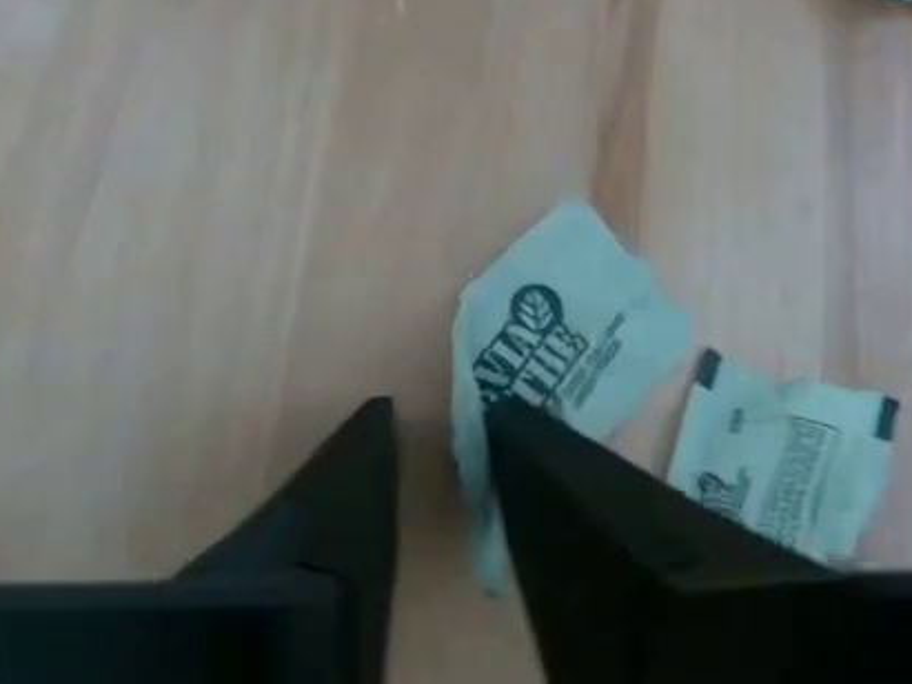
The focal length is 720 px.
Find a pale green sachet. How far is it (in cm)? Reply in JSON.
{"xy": [782, 445], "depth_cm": 11.6}
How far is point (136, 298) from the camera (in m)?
0.104
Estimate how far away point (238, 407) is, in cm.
10.4
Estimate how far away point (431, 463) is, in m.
0.108
